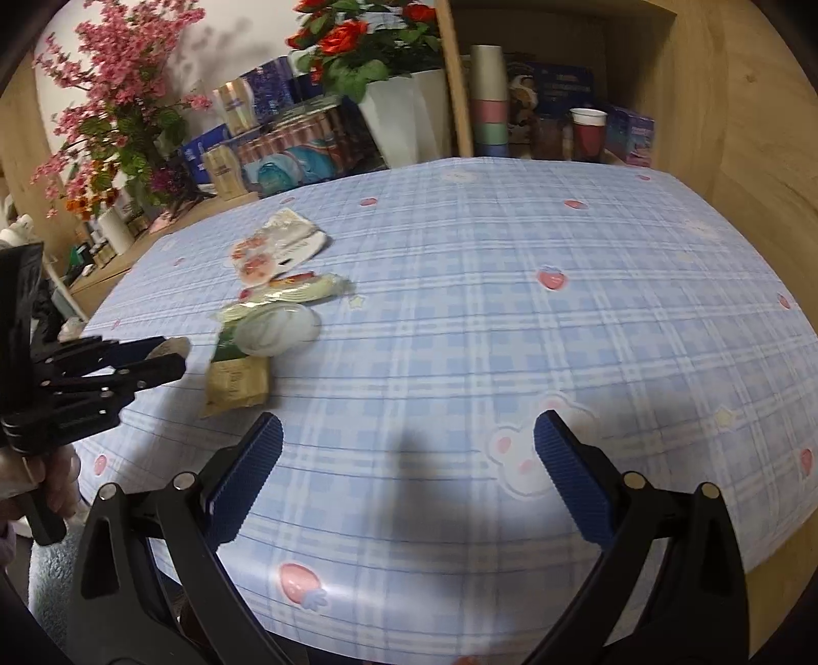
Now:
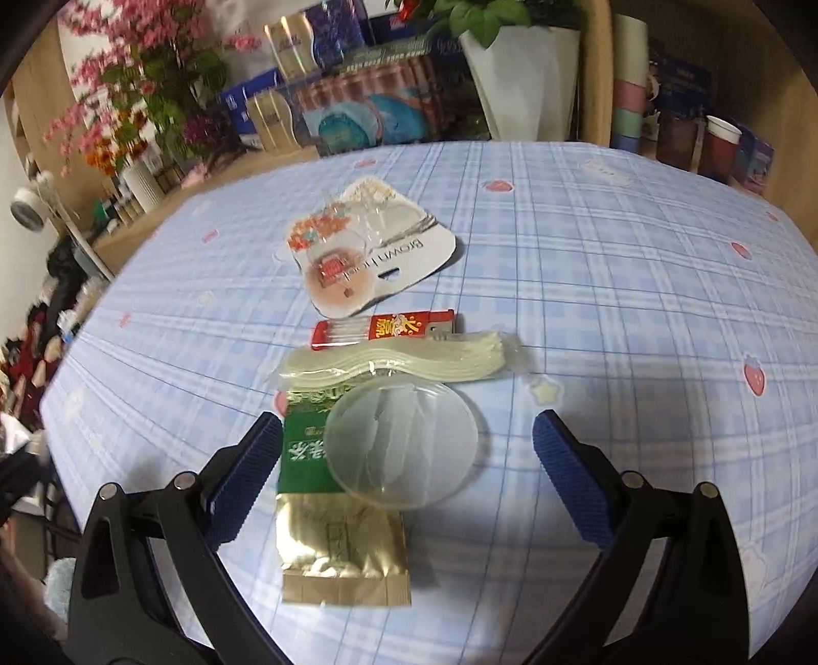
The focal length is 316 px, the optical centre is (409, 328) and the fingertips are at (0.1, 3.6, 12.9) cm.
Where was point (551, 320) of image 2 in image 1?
[372, 268]
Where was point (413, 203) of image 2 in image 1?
[307, 221]
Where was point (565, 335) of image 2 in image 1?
[378, 274]
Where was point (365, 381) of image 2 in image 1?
[262, 309]
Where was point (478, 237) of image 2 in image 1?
[343, 234]
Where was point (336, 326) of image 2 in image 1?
[252, 290]
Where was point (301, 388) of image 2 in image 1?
[229, 319]
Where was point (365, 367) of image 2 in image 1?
[262, 302]
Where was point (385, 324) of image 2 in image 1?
[276, 283]
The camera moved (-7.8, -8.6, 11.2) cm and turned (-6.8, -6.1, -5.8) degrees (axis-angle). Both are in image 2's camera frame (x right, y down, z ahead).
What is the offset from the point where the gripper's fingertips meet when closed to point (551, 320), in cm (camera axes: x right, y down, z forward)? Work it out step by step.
Match in image 1: (372, 268)
Lens distortion: too large to triangulate
Depth ≈ 16.7 cm
Right of the camera ≈ 8.1 cm
Down from the camera ≈ -0.4 cm
Offset = (right, down, depth) − fingertips = (8.1, -0.4, 16.7) − (0.1, 3.6, 12.9) = (8.0, -4.0, 3.8) cm
Between the fingers? no
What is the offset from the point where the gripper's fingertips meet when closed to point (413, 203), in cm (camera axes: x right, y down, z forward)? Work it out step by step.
Match in image 1: (307, 221)
Lens distortion: too large to triangulate
Depth ≈ 24.9 cm
Right of the camera ≈ 0.3 cm
Down from the camera ≈ -10.3 cm
Offset = (right, down, depth) − fingertips = (0.3, -10.3, 24.9) − (0.1, 3.6, 12.9) = (0.2, -13.9, 12.0) cm
Between the fingers? no
